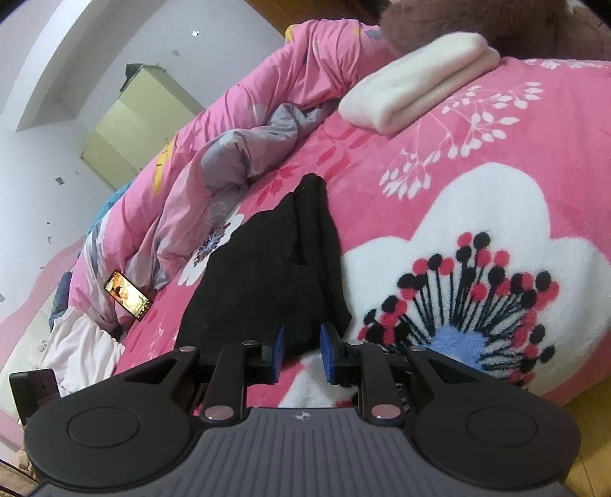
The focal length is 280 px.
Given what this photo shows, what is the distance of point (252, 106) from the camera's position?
24.41 inches

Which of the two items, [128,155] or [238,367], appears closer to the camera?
[238,367]

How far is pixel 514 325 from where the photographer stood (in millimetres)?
109

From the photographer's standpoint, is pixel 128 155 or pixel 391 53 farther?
pixel 128 155

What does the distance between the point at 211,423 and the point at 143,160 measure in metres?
2.528

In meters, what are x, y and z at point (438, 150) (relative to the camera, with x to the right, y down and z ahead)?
(0.120, -0.097, 0.216)

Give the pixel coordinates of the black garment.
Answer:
[275,268]

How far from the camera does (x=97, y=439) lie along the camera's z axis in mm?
36

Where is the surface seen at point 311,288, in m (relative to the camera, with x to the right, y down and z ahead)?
(0.006, 0.019, 0.201)

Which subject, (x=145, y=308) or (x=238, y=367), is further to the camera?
(x=145, y=308)

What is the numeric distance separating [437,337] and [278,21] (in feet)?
7.907

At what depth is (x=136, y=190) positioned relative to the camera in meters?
0.653

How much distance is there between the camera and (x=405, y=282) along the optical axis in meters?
0.157

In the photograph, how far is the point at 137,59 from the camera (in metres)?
1.849

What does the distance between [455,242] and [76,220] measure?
232.2cm

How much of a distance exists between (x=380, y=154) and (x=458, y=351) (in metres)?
0.244

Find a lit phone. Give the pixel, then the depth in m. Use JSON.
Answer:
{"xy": [126, 294], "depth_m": 0.685}

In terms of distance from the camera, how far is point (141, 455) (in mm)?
36

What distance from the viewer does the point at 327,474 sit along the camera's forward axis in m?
0.037
